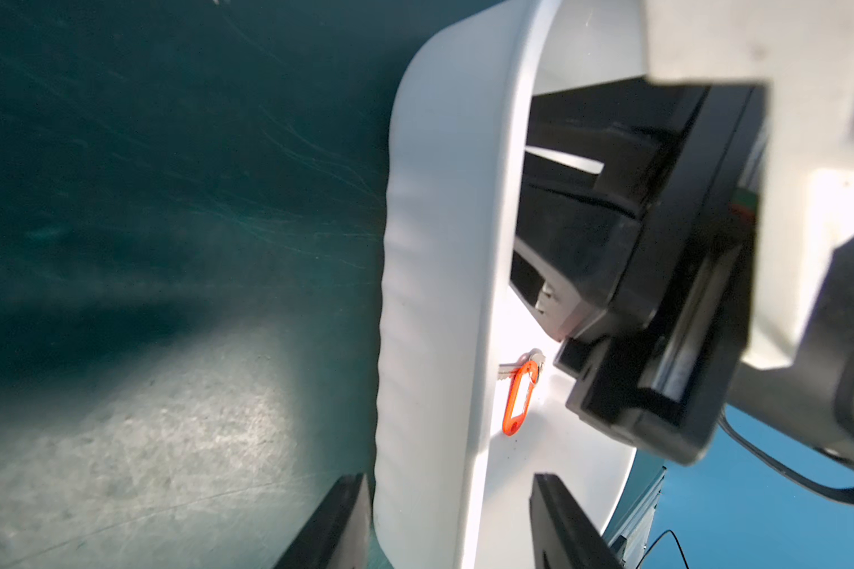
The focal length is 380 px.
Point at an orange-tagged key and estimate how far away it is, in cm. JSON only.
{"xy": [522, 382], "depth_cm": 23.1}
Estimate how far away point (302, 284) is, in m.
0.127
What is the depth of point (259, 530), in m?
0.136
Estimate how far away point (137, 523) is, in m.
0.108
